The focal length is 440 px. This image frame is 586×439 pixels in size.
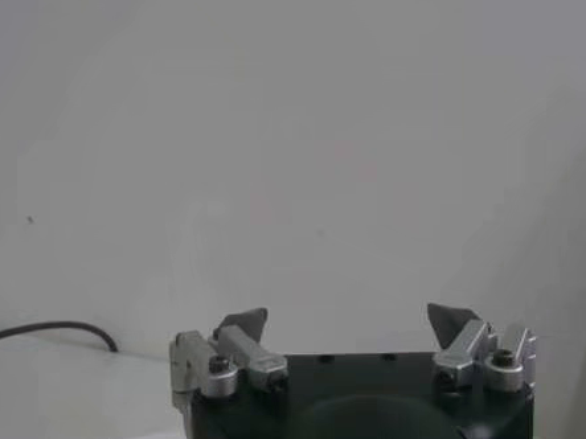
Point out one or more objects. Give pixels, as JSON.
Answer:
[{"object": "dark cable", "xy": [17, 331]}]

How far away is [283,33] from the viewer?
0.509m

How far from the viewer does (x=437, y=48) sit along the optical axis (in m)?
0.500

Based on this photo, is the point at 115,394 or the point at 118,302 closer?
the point at 115,394

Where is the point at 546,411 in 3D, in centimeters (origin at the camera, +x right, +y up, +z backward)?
(30.8, -23.3, -49.4)

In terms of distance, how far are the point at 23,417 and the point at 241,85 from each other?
0.376 meters

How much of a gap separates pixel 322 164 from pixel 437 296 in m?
0.207

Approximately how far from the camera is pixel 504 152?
49.7 centimetres

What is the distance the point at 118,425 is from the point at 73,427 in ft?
0.105

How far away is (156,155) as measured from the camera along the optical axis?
1.703ft

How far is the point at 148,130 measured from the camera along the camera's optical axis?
51.9 centimetres

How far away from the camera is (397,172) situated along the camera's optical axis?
503 millimetres

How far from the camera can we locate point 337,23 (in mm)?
505

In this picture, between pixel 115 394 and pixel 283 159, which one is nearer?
pixel 115 394

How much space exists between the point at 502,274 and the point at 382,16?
1.104 ft

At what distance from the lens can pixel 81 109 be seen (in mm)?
524

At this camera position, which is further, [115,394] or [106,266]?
[106,266]

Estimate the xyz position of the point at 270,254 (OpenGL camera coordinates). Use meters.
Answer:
(-0.025, -0.041, -0.512)
